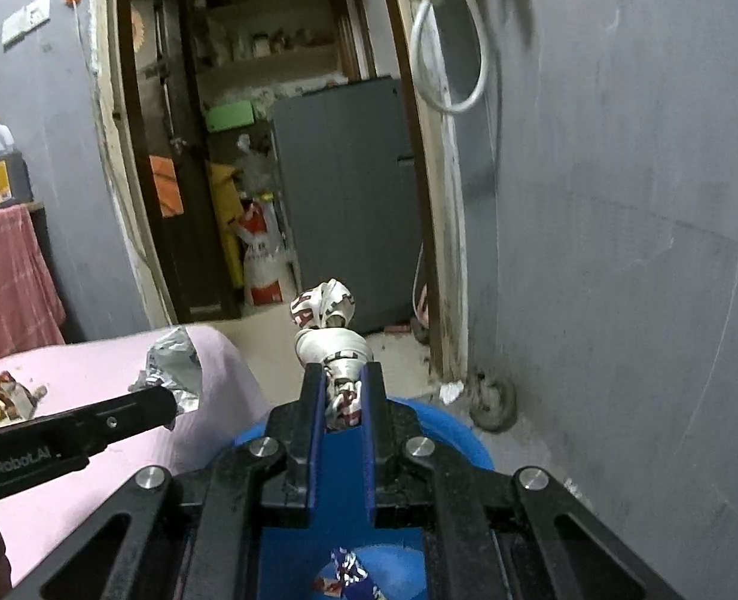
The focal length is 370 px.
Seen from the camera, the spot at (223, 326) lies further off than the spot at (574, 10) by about 122.4cm.
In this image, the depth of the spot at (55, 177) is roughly 57.5cm.
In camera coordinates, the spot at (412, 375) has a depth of 110.7cm.
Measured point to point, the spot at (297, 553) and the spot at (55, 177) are 89.4cm apart.
